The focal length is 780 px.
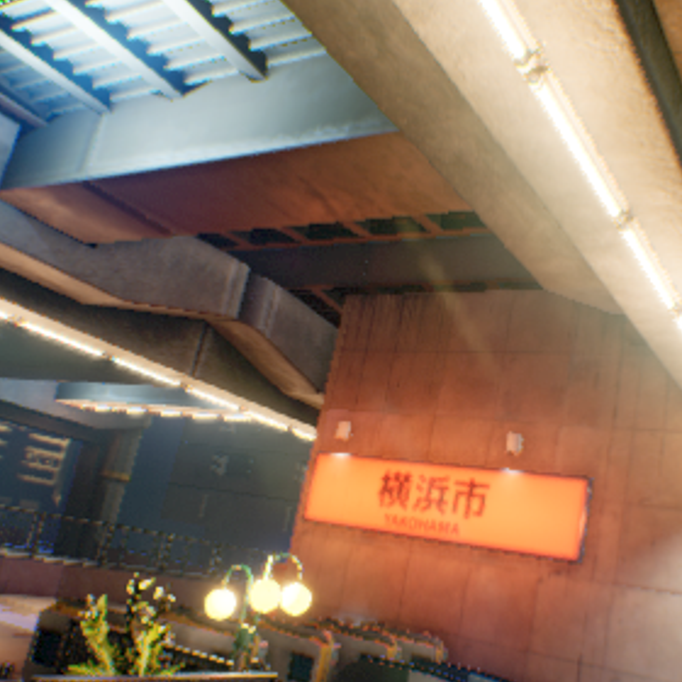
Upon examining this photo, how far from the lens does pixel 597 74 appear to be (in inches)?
230

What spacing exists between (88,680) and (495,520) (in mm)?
11074

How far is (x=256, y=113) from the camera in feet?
38.9

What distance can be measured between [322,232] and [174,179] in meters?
5.46

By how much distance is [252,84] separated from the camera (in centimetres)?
1218

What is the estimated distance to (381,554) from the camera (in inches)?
665

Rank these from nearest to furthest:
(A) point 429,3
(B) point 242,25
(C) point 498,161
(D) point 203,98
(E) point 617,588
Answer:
(A) point 429,3
(C) point 498,161
(B) point 242,25
(D) point 203,98
(E) point 617,588

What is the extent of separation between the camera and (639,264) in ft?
28.3

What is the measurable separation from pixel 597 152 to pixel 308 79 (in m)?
5.75

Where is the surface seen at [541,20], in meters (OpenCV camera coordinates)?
(1.45, -2.25, 5.49)

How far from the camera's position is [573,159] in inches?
276

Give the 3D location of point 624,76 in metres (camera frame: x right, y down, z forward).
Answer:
(2.18, -2.00, 5.80)

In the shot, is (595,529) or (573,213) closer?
(573,213)

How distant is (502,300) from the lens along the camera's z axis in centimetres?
1729

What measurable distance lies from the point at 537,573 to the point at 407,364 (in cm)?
579

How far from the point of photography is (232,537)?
191 ft

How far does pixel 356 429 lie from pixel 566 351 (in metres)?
5.34

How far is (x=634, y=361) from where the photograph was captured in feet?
49.2

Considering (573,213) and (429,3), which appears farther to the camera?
(573,213)

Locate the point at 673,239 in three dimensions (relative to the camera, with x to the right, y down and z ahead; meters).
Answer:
(3.57, -1.07, 7.96)

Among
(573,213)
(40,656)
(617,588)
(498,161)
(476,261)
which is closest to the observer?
(573,213)

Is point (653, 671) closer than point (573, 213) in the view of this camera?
No

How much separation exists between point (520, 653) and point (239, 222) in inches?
376
